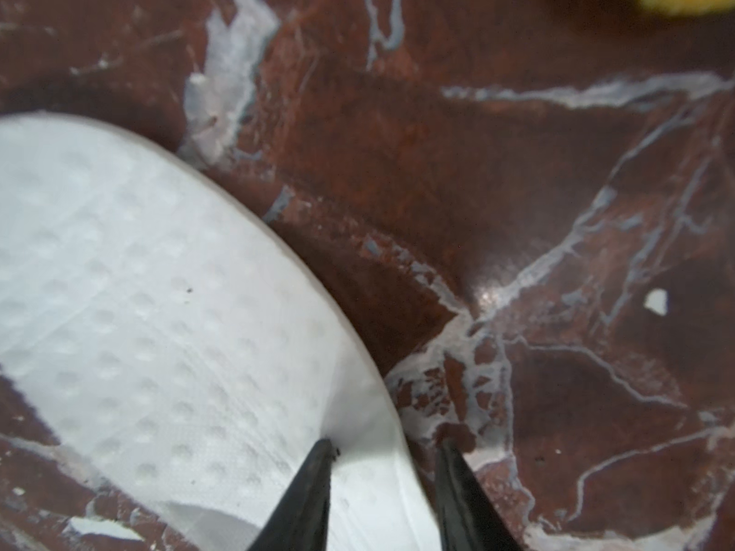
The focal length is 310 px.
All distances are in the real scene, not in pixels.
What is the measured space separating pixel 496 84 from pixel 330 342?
0.221 ft

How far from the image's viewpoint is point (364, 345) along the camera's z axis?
8.5 cm

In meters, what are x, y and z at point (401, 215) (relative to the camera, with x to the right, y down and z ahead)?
(0.008, -0.013, 0.074)

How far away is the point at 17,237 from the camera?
0.079 meters

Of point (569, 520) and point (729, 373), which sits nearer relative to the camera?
point (729, 373)

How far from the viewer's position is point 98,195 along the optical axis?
74mm

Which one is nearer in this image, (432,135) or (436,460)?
(432,135)

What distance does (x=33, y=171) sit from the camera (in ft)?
0.238

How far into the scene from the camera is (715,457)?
9.0cm

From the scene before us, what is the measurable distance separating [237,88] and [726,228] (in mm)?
114

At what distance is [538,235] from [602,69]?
0.108 ft

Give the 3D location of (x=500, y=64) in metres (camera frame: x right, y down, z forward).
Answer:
(0.027, -0.040, 0.062)

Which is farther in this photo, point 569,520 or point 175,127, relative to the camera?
point 569,520

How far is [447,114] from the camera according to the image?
6.6cm

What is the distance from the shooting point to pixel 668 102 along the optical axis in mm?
61

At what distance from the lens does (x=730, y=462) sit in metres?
0.090

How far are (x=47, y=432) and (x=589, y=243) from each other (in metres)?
0.173
